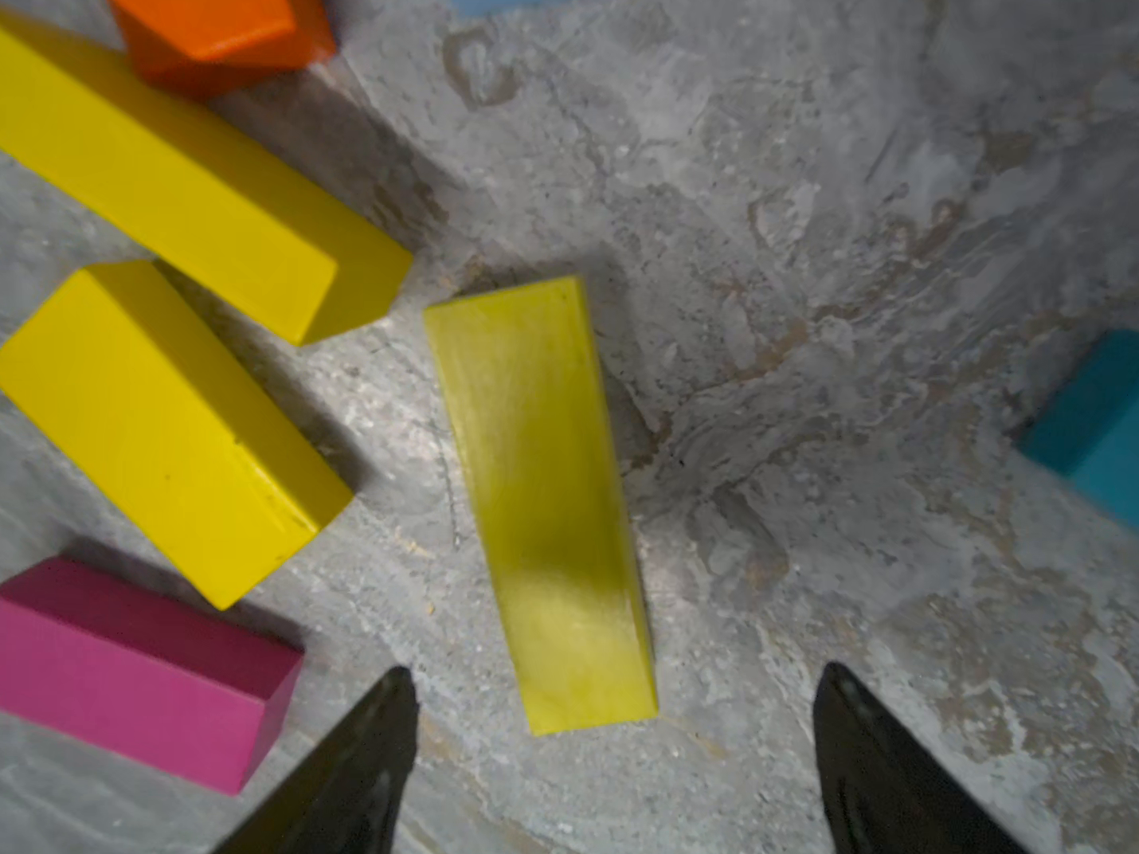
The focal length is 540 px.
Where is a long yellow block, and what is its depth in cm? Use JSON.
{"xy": [518, 369], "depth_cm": 10.0}
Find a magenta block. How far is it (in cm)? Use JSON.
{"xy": [99, 660], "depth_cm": 11.5}
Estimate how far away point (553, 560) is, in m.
0.109
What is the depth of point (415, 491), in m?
0.121
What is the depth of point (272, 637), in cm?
13.0
